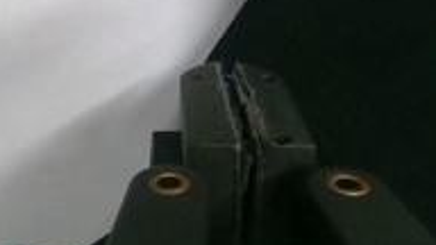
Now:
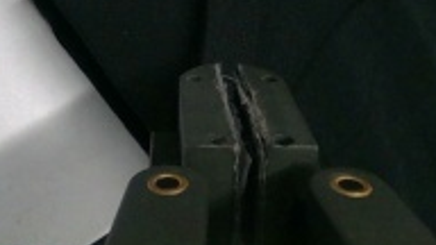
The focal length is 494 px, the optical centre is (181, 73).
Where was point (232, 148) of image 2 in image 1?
on the gripper
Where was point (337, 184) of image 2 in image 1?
on the gripper
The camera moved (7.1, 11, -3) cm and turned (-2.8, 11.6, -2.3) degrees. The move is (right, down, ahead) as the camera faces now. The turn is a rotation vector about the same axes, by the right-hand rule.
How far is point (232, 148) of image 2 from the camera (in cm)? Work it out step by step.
Same point in image 1: it moves with the camera, so can't triangulate
Depth by eye ~ 7.9 cm
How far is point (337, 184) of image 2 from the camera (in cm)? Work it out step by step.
Same point in image 1: it moves with the camera, so can't triangulate
Depth by eye ~ 7.2 cm
